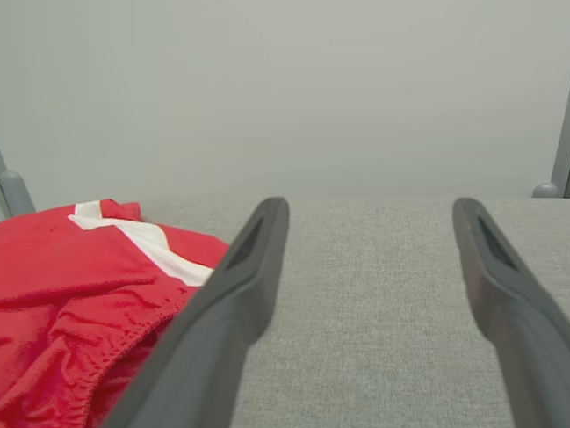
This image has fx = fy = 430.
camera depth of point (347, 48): 63 centimetres
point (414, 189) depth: 72 centimetres
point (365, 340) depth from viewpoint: 27 centimetres
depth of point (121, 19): 70 centimetres
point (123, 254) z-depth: 33 centimetres
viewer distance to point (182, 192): 84 centimetres
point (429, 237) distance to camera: 36 centimetres
